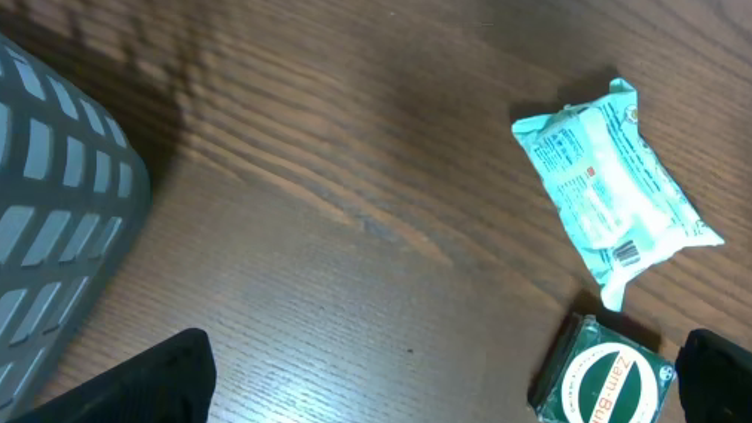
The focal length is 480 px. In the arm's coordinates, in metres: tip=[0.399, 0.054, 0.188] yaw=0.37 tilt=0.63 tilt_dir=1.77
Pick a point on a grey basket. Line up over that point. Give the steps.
Grey basket: at (57, 195)
Where the gripper would land: (400, 297)
Offset right in the image ≈ -0.133 m
Offset up in the image ≈ 0.043 m
Image right, in the arm's axes = (cos(yaw), sin(yaw)) = (cos(0.37), sin(0.37)) = (0.932, 0.362)
Image up, in the arm's axes = (-sin(yaw), cos(yaw)) = (-0.362, 0.932)
Move = offset right × image right + offset up × image up = -0.133 × (0.932, 0.362) + 0.043 × (-0.362, 0.932) = (-0.140, -0.008) m
Goal = tip + move = (0.399, 0.054) + (-0.140, -0.008) = (0.259, 0.046) m
Distance to move = √((-0.140)² + (-0.008)²) = 0.140 m
Lined up before moving (within 0.02 m)? 0.140 ≥ 0.02, so no
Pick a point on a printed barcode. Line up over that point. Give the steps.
Printed barcode: at (624, 253)
Where the gripper would land: (400, 297)
Offset right in the image ≈ 0.125 m
Offset up in the image ≈ 0.027 m
Image right, in the arm's axes = (cos(yaw), sin(yaw)) = (cos(0.37), sin(0.37)) = (0.932, 0.362)
Image up, in the arm's axes = (-sin(yaw), cos(yaw)) = (-0.362, 0.932)
Move = offset right × image right + offset up × image up = 0.125 × (0.932, 0.362) + 0.027 × (-0.362, 0.932) = (0.107, 0.070) m
Goal = tip + move = (0.399, 0.054) + (0.107, 0.070) = (0.506, 0.124) m
Distance to move = √(0.107² + 0.070²) = 0.128 m
Lined up before moving (within 0.02 m)? 0.128 ≥ 0.02, so no
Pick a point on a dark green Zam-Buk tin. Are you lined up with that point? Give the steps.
Dark green Zam-Buk tin: at (598, 392)
Where the gripper would land: (400, 297)
Offset right in the image ≈ 0.110 m
Offset up in the image ≈ -0.051 m
Image right, in the arm's axes = (cos(yaw), sin(yaw)) = (cos(0.37), sin(0.37)) = (0.932, 0.362)
Image up, in the arm's axes = (-sin(yaw), cos(yaw)) = (-0.362, 0.932)
Move = offset right × image right + offset up × image up = 0.110 × (0.932, 0.362) + (-0.051) × (-0.362, 0.932) = (0.121, -0.008) m
Goal = tip + move = (0.399, 0.054) + (0.121, -0.008) = (0.520, 0.046) m
Distance to move = √(0.121² + (-0.008)²) = 0.121 m
Lined up (within 0.02 m)? 0.121 ≥ 0.02, so no
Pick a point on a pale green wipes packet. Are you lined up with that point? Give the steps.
Pale green wipes packet: at (632, 221)
Where the gripper would land: (400, 297)
Offset right in the image ≈ 0.127 m
Offset up in the image ≈ 0.044 m
Image right, in the arm's axes = (cos(yaw), sin(yaw)) = (cos(0.37), sin(0.37)) = (0.932, 0.362)
Image up, in the arm's axes = (-sin(yaw), cos(yaw)) = (-0.362, 0.932)
Move = offset right × image right + offset up × image up = 0.127 × (0.932, 0.362) + 0.044 × (-0.362, 0.932) = (0.102, 0.087) m
Goal = tip + move = (0.399, 0.054) + (0.102, 0.087) = (0.501, 0.141) m
Distance to move = √(0.102² + 0.087²) = 0.134 m
Lined up (within 0.02 m)? 0.134 ≥ 0.02, so no
